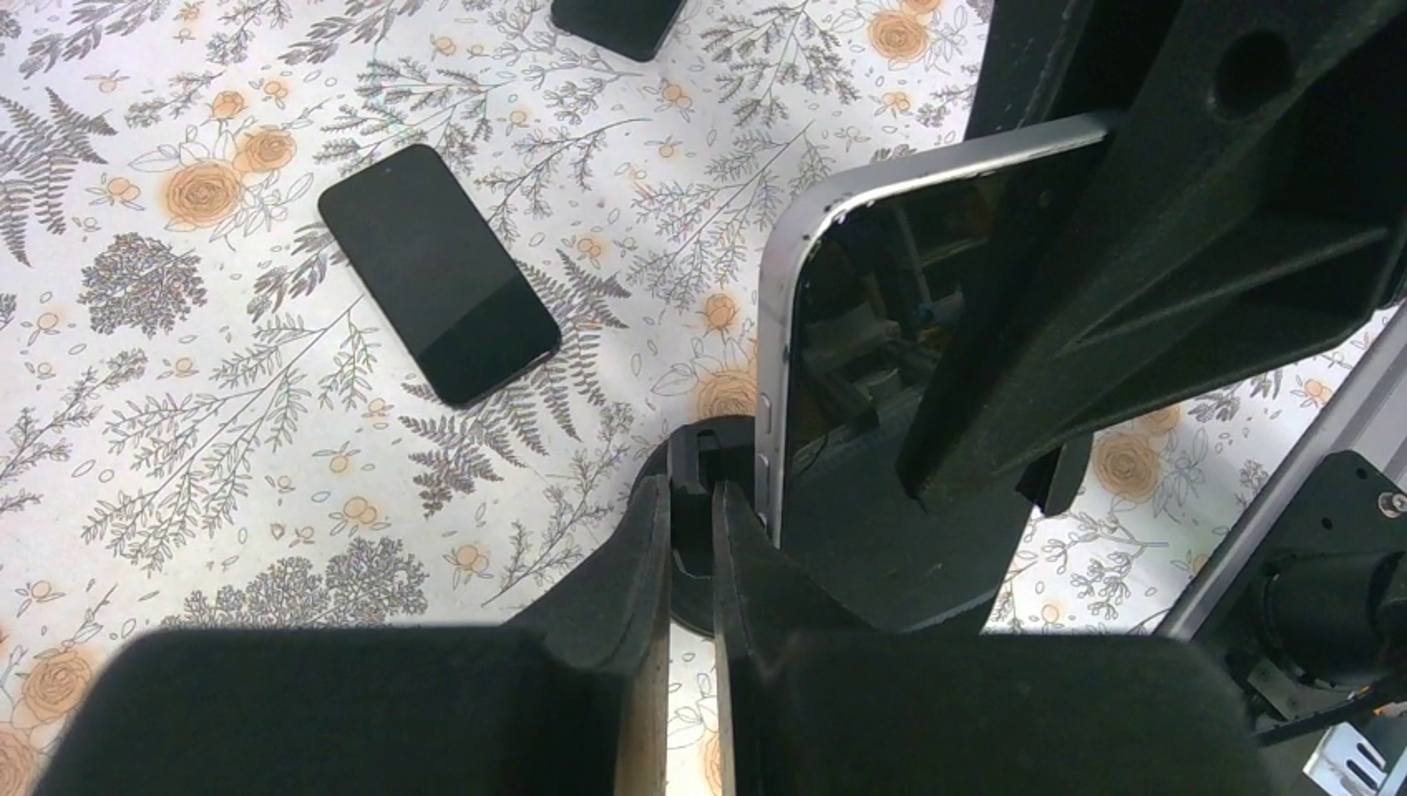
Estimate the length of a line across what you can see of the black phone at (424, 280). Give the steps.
True size ≈ 7.0 cm
Endpoints: (382, 308), (495, 235)
Size in the image = √((495 − 382)² + (308 − 235)²) = 135 px
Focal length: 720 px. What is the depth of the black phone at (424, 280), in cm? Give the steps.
Distance from the camera = focal length × true size ÷ size in the image = 720 × 7.0 ÷ 135 = 37.3 cm
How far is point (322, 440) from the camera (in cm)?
35.5
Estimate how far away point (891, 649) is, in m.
0.034
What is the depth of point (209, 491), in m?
0.343
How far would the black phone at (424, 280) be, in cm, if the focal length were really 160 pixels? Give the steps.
Distance from the camera = focal length × true size ÷ size in the image = 160 × 7.0 ÷ 135 = 8.3 cm
